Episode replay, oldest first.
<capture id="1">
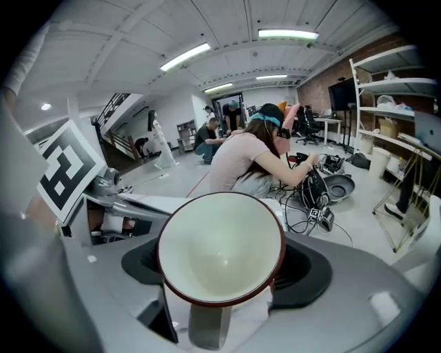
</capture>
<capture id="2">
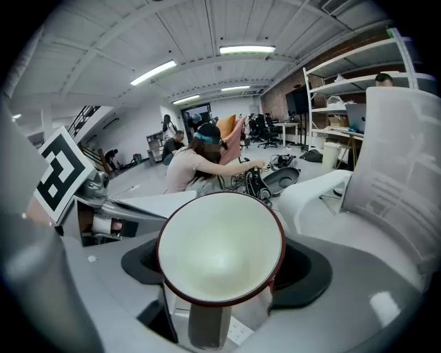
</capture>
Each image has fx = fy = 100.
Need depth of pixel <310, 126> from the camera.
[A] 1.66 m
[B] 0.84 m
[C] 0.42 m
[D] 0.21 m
[A]

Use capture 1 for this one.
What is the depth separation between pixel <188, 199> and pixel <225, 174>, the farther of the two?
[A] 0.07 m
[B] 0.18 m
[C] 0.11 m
[B]

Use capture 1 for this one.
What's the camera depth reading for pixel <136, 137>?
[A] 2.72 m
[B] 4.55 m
[B]

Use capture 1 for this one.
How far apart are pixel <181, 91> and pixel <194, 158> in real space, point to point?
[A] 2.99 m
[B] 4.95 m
[A]

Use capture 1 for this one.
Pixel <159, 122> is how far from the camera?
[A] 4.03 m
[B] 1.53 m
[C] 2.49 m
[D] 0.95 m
[A]

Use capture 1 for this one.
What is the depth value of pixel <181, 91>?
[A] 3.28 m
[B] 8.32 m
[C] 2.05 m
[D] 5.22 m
[A]

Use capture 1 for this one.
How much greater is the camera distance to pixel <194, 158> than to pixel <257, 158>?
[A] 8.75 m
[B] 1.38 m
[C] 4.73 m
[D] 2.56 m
[D]

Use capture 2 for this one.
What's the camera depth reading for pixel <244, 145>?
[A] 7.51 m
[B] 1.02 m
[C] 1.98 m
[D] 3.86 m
[D]

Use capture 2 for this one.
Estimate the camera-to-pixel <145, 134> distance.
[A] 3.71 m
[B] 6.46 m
[A]

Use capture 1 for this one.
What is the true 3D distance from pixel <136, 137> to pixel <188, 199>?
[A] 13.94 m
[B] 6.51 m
[B]

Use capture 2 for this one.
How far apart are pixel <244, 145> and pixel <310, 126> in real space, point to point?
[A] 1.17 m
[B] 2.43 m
[B]

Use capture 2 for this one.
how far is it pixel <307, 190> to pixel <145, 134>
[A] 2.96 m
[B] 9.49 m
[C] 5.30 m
[C]

